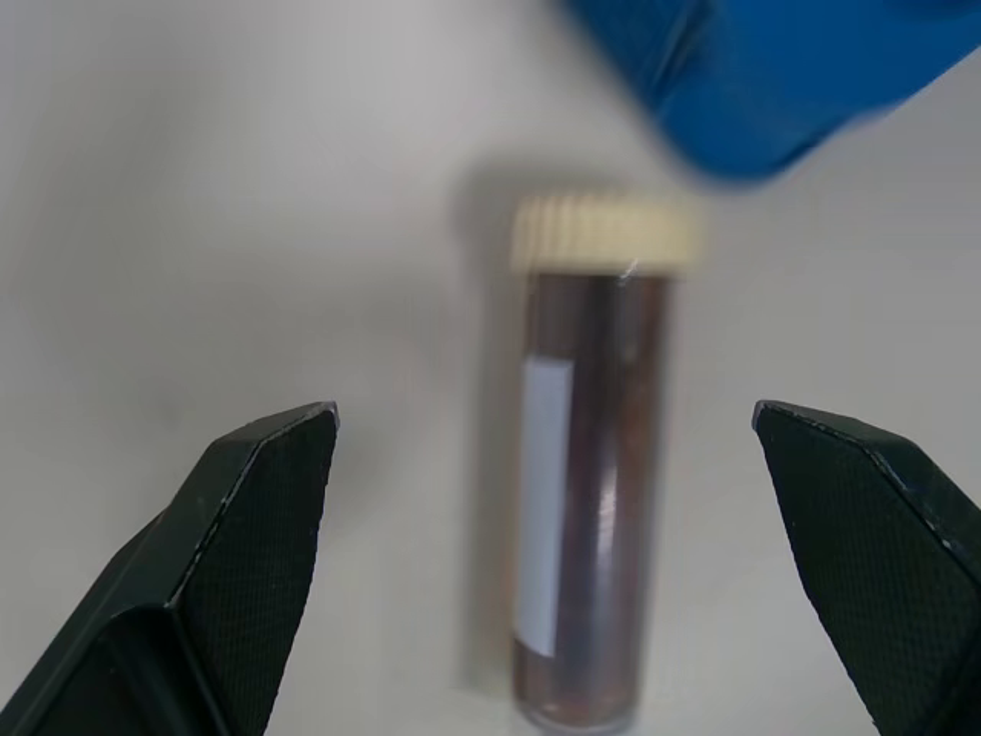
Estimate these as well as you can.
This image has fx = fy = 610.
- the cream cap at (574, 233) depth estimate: 11 centimetres
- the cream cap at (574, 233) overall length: 3 centimetres
